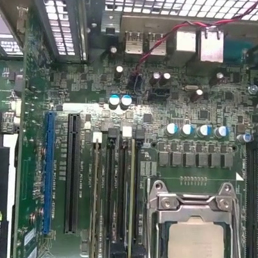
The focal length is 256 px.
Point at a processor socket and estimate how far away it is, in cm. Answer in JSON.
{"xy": [197, 246], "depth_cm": 19.2}
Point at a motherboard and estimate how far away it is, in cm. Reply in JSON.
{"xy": [98, 81], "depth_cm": 20.3}
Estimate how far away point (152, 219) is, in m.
0.196
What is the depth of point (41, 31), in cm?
15.2
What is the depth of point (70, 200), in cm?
19.4
